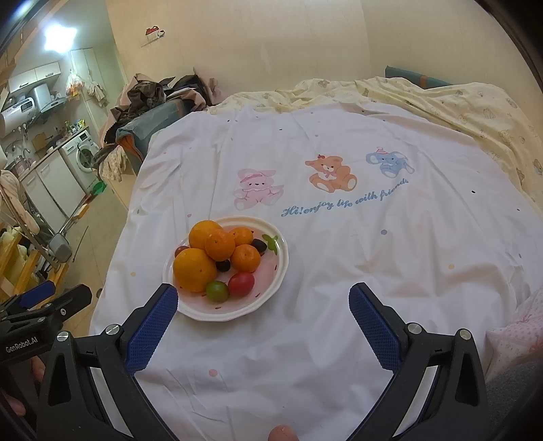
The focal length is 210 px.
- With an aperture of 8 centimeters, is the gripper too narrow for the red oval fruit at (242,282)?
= no
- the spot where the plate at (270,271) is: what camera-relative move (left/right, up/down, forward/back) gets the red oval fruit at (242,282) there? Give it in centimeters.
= 3.8 to the right, 1.0 up, 2.3 forward
